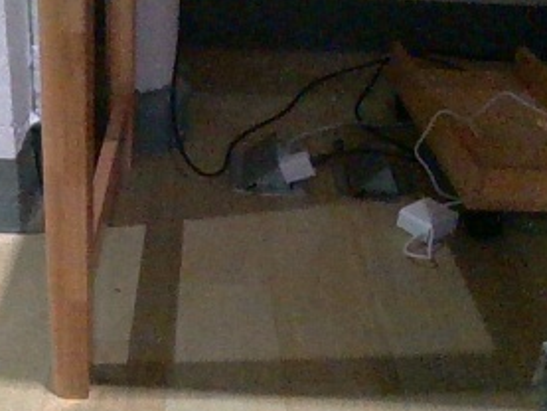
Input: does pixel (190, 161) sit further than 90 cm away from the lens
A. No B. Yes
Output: B
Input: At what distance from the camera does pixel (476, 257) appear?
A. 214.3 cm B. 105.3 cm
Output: B
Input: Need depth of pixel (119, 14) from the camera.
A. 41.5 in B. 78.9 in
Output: A
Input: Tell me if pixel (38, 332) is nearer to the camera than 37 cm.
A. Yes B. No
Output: B
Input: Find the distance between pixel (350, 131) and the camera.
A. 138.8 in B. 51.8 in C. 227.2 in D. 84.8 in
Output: B
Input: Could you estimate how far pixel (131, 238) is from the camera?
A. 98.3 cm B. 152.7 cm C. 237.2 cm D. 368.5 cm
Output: A
